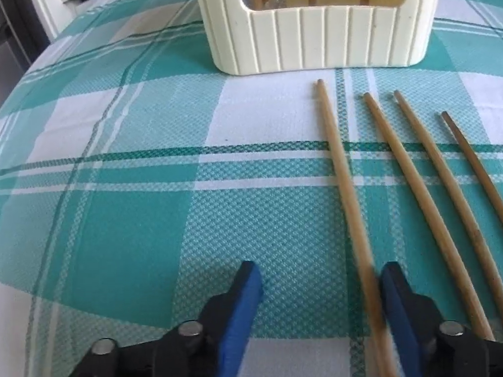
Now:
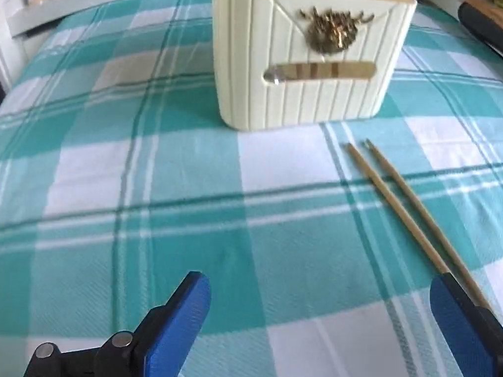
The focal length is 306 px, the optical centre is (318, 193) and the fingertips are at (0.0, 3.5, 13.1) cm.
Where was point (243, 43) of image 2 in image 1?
out of view
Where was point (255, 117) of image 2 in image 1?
[243, 56]
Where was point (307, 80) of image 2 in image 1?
[306, 6]
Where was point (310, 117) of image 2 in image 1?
[320, 58]
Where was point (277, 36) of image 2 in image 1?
out of view
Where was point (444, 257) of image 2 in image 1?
[476, 274]
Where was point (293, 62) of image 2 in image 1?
out of view
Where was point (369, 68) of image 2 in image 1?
out of view
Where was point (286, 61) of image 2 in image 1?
out of view
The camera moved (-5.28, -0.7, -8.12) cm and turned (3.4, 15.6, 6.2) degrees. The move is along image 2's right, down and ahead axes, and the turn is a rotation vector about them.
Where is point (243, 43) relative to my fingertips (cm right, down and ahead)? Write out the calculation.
Same point in image 1: out of view, so can't triangulate
Depth ≈ 19.0 cm
Right of the camera ≈ -5.2 cm
Down from the camera ≈ -10.4 cm
Offset = (right, down, depth) - fingertips = (-5.2, -10.4, 19.0) - (0.0, 3.5, 13.1) = (-5.2, -13.9, 5.9) cm
Would the fingertips close on that exact spot? no
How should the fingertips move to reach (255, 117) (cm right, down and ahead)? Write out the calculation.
Same point in image 1: (243, 56)
Lens distortion: large, but it mostly cancels out here
Corrected for the turn = (243, 56) rotated by (-3.4, -15.6, -6.2) degrees = (134, 77)
Parallax in x = 134 - 255 = -121 px
Pixels from centre = 134 - 318 = -184 px
Depth = (focal length × move right - pixels from centre × move ahead) / parallax = (306 × (-5.28) - (-184) × (-8.12)) / (-121) = (-1615.68 - 1494.08) / (-121) = -3109.76 / (-121) = 25.7 cm
Right of the camera ≈ -5.5 cm
Down from the camera ≈ -6.6 cm
Offset = (right, down, depth) - fingertips = (-5.5, -6.6, 25.7) - (0.0, 3.5, 13.1) = (-5.5, -10.1, 12.6) cm
Would the fingertips close on that exact spot? no
